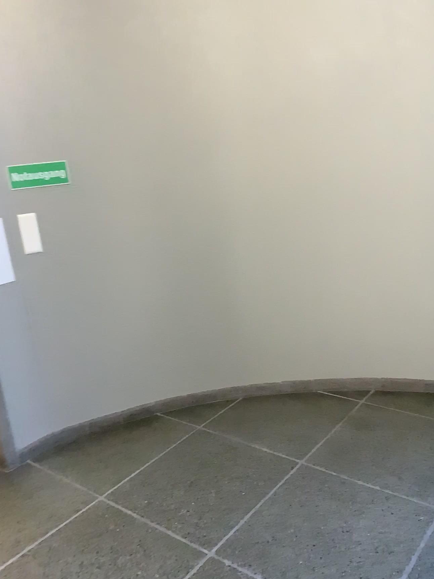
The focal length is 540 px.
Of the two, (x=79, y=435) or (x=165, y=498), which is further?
(x=79, y=435)

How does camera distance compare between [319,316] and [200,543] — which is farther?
[319,316]

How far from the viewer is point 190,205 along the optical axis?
3.11 metres

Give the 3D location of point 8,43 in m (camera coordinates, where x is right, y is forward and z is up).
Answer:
(-1.00, 2.62, 1.18)

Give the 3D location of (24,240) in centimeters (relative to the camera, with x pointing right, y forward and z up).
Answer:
(-100, 282, 25)

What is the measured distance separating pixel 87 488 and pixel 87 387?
0.68 metres

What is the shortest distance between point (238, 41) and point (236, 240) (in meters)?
1.08

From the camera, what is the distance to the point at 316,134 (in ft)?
9.90

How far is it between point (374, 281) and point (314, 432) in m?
0.96

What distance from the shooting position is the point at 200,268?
3.21 m

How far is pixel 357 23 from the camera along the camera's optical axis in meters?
2.84

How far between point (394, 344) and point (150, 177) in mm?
1764

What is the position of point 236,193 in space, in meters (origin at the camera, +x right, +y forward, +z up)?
(0.11, 3.12, 0.56)

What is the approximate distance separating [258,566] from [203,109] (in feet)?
7.43

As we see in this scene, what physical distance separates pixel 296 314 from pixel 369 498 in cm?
125

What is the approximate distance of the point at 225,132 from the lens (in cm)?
302

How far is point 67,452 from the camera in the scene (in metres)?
2.95

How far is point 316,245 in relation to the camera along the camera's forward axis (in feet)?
10.5

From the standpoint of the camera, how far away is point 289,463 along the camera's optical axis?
2.67 metres

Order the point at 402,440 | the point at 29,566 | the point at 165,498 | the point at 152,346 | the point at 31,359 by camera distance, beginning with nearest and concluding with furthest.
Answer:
the point at 29,566 → the point at 165,498 → the point at 402,440 → the point at 31,359 → the point at 152,346

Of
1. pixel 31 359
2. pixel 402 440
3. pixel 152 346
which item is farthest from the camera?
pixel 152 346

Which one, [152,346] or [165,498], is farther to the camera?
[152,346]

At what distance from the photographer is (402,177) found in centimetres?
299
